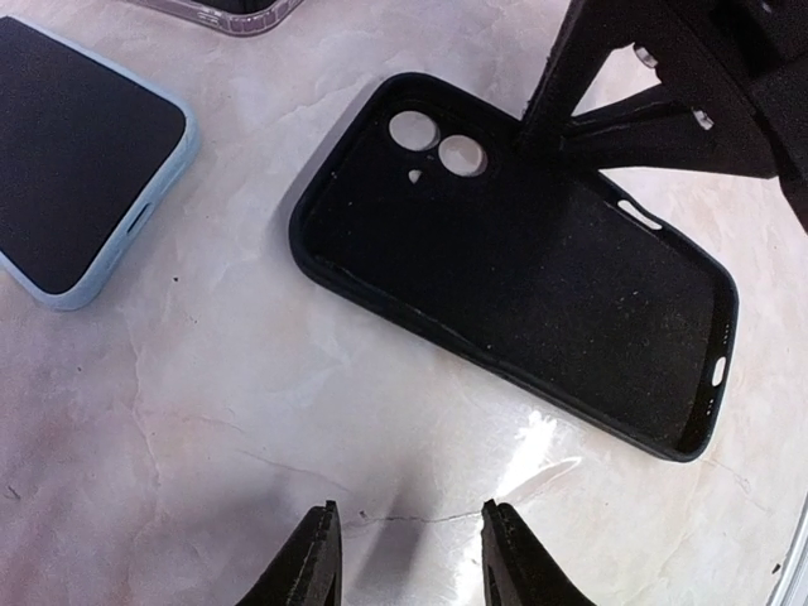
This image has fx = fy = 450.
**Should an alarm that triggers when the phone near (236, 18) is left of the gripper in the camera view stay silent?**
no

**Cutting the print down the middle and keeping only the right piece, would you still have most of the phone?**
no

